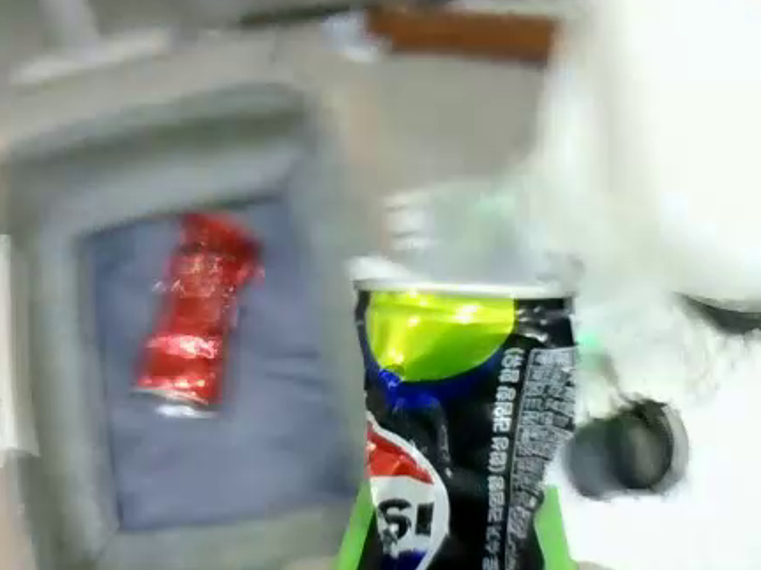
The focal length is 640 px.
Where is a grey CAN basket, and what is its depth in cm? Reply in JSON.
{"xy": [53, 468], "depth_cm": 35.2}
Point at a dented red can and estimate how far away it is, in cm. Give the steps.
Pixel: (195, 309)
Edge pixels: (163, 297), (234, 319)
Size in pixels = sqrt((234 - 163)^2 + (319 - 297)^2) = 74 px
Actual size ≈ 4.8 cm
Depth = focal length * actual size / size in pixels = 640 * 4.8 / 74 = 41.5 cm
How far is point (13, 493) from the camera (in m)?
0.29
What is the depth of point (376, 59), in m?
1.47
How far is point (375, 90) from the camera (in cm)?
145.1
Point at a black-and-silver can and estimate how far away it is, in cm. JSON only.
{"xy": [459, 468], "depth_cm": 12.4}
